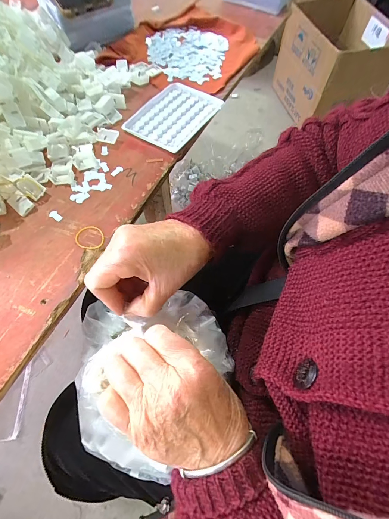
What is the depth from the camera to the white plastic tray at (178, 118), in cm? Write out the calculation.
Edges: (122, 128), (223, 101)
Real size across the view ≈ 15.2 cm
Size in the image = sqrt((223 - 122)^2 + (128 - 101)^2) = 105 px
Focal length ≈ 270 px
Depth = focal length * real size / size in the image = 270 * 15.2 / 105 = 39.1 cm
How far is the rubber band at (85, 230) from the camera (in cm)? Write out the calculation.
Edges: (74, 238), (104, 237)
Real size across the view ≈ 3.3 cm
Size in the image = sqrt((104 - 74)^2 + (238 - 237)^2) = 30 px
Depth = focal length * real size / size in the image = 270 * 3.3 / 30 = 29.7 cm
